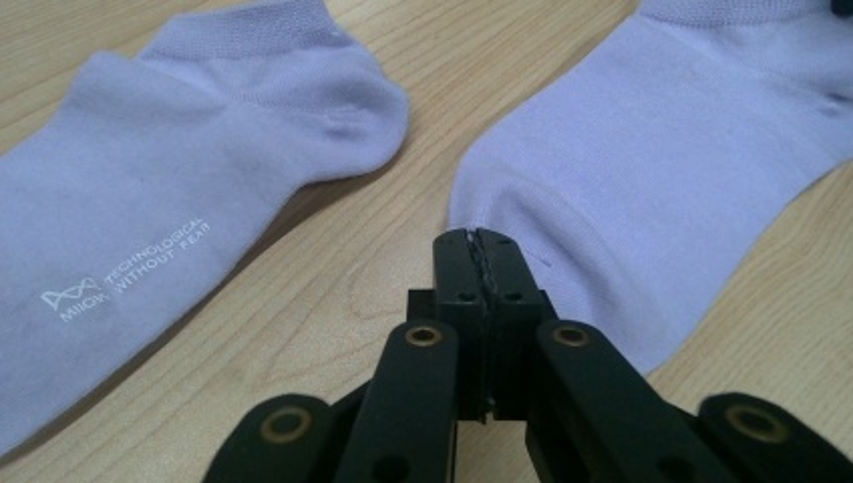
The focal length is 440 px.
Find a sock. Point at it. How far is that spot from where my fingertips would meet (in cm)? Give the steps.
Where the fingertips would meet: at (464, 270), depth ≈ 11.4 cm
Sock: at (644, 166), depth ≈ 13.4 cm
Forward = object depth − fingertip depth = 13.4 − 11.4 = 2.0 cm
Right of the fingertips ≈ 5.8 cm
Down from the fingertips ≈ -3.1 cm
Total distance = √(forward² + right² + down²) = √(2.0² + 5.8² + (-3.1)²) = 6.9 cm
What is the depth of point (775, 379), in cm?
12.3
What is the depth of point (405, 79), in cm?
15.7
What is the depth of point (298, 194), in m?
0.14
